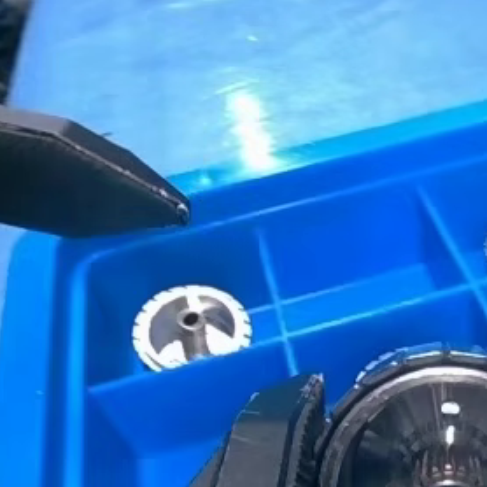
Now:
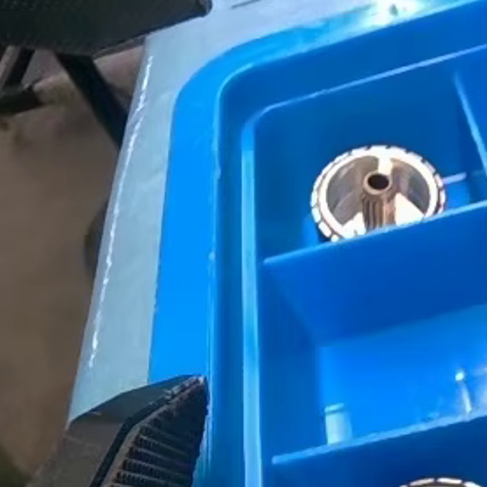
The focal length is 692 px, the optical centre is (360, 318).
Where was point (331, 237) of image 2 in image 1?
[151, 365]
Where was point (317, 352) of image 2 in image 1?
[139, 463]
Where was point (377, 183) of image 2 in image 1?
[190, 320]
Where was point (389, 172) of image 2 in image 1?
[201, 311]
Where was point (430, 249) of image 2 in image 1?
[231, 375]
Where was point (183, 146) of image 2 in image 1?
[18, 291]
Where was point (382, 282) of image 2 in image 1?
[193, 403]
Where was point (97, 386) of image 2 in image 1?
out of view
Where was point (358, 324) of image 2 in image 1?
[175, 438]
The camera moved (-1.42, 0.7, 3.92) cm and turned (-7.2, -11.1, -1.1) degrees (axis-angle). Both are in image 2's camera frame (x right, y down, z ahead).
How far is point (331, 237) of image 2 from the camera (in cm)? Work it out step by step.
Same point in image 1: (151, 365)
Lens distortion: small
Without the rotation = (151, 365) rotated by (7.2, 11.1, 1.1) degrees = (291, 275)
Shift in x = 291 - 331 = -40 px
Pixels from centre = 291 - 360 = -69 px
Depth = (focal length * move right - pixels from centre * move ahead) / shift = (692 * (-1.42) - (-69) * 3.92) / (-40) = (-982.64 - (-270.48)) / (-40) = -712.16 / (-40) = 17.8 cm
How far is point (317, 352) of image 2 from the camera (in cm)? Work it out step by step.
Same point in image 1: (139, 463)
Lens distortion: small
Without the rotation = (139, 463) rotated by (7.2, 11.1, 1.1) degrees = (281, 367)
Shift in x = 281 - 317 = -36 px
Pixels from centre = 281 - 360 = -79 px
Depth = (focal length * move right - pixels from centre * move ahead) / shift = (692 * (-1.42) - (-79) * 3.92) / (-36) = (-982.64 - (-309.68)) / (-36) = -672.96 / (-36) = 18.7 cm
